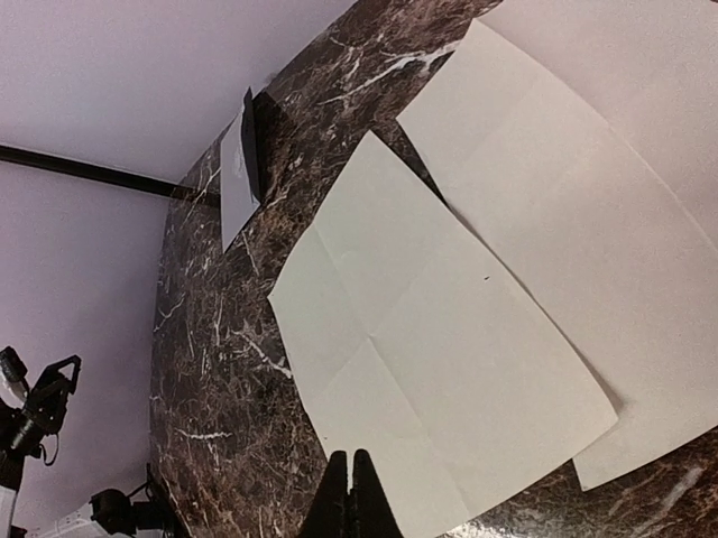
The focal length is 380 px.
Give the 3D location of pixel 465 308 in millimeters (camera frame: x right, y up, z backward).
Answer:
(62, -20, -197)

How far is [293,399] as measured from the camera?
1.026 ft

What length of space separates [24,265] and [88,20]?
620 mm

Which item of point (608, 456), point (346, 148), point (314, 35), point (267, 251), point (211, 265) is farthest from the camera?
point (211, 265)

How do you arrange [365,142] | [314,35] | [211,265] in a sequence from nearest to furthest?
[365,142] < [314,35] < [211,265]

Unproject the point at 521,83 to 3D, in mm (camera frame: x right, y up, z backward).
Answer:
(97, 105, -184)

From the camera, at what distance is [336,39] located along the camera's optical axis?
358 mm

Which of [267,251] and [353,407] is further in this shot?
[267,251]

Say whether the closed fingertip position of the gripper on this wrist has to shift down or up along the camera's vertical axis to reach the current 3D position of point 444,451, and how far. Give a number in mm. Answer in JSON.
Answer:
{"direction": "down", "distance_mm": 47}

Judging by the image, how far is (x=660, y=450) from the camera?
106mm

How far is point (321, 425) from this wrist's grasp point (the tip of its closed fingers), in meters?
0.196

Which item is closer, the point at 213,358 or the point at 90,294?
the point at 213,358

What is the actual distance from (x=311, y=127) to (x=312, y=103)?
0.103ft

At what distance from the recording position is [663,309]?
0.117 metres

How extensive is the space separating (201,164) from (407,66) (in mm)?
546

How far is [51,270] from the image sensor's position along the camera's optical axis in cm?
73.0

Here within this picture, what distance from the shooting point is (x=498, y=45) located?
197mm

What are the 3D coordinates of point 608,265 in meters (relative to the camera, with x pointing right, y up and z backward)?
(0.112, 0.002, -0.140)

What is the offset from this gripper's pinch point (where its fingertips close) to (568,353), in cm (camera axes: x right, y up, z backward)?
(9.6, 1.5, -5.4)

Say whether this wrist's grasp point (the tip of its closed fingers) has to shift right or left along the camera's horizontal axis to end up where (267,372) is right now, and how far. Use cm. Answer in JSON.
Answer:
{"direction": "left", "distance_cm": 7.8}

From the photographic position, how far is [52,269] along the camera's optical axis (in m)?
0.732

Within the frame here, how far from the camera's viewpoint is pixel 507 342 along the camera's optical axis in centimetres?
17.4

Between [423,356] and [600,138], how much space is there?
15.0 cm

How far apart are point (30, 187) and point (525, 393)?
1056 millimetres

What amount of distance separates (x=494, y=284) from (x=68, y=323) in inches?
36.77

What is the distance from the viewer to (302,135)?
1.228 ft

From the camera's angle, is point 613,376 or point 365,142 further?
point 365,142
